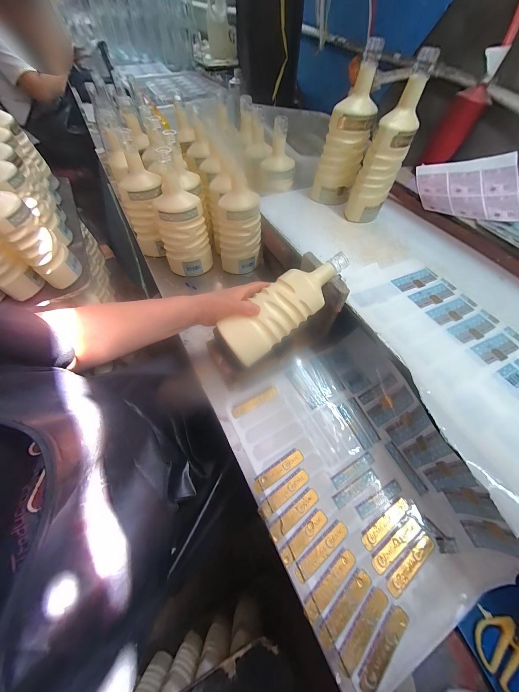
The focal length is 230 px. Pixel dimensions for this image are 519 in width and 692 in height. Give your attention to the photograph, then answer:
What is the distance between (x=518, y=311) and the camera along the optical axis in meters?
0.409

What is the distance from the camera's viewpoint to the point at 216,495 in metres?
0.414

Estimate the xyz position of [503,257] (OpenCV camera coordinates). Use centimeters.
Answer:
(52.1, -19.0, 48.3)

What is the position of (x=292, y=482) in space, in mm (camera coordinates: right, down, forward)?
(52, 218, 362)

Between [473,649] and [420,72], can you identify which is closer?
[473,649]

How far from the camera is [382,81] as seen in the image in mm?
576

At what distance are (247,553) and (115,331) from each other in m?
0.834

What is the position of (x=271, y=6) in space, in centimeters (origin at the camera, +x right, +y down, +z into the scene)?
(4.3, -120.3, 80.2)

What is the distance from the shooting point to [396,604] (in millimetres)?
296

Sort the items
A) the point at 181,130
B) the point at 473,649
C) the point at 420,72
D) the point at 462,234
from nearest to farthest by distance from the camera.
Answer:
the point at 473,649 < the point at 420,72 < the point at 462,234 < the point at 181,130

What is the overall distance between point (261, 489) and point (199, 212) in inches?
21.60

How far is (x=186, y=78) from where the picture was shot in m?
1.026

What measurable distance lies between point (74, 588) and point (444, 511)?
0.461m

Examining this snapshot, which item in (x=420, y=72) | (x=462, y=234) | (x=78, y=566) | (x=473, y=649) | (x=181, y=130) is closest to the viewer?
(x=78, y=566)

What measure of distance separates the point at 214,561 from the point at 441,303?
3.240 ft

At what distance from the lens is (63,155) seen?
120.3cm

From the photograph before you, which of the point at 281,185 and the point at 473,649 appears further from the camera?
the point at 281,185

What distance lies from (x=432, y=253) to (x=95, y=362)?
68.5 centimetres

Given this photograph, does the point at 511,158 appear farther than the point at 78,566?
Yes

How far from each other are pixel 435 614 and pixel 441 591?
2.8cm

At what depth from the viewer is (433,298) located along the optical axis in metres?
0.419

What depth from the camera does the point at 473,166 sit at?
1.962 ft

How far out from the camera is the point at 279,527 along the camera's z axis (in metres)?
0.335
